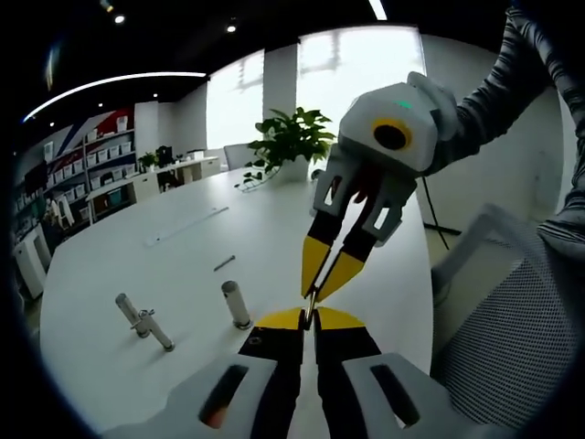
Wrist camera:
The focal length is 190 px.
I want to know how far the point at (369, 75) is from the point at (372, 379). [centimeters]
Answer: 283.8 centimetres
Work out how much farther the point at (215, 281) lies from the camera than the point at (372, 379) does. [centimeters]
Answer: 23.6 centimetres
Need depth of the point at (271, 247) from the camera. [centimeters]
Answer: 38.0 centimetres
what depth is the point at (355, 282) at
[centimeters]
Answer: 28.4 centimetres
